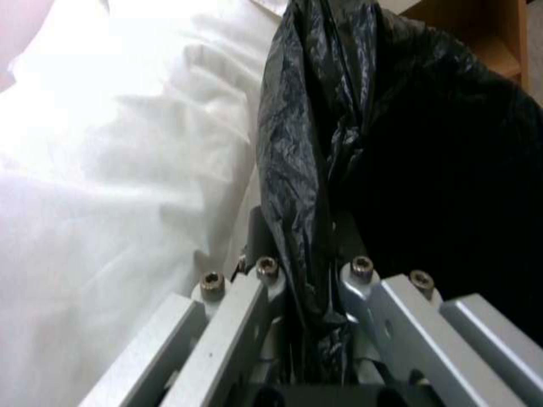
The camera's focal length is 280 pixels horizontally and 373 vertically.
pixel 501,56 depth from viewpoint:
68.8 cm
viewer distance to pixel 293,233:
10.2 cm
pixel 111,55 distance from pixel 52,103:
7.3 cm
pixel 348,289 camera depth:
9.3 cm
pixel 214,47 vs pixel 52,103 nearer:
pixel 52,103
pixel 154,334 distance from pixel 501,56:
92.3 cm
